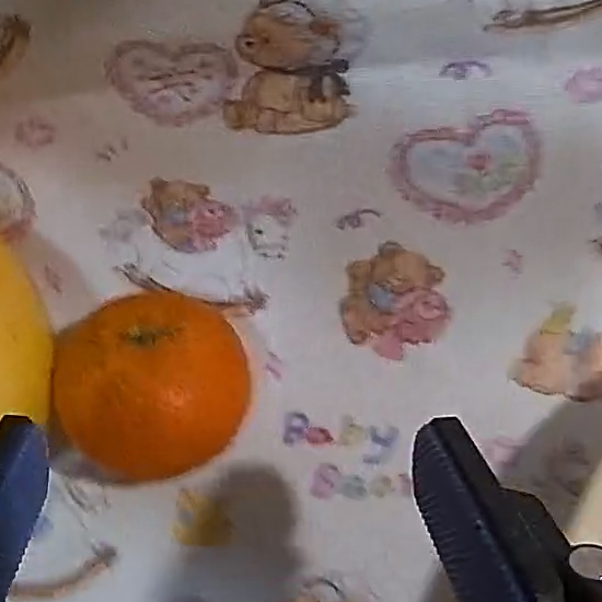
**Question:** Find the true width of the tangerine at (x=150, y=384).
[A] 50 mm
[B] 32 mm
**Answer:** [A]

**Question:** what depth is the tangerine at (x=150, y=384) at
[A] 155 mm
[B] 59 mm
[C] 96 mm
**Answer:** [A]

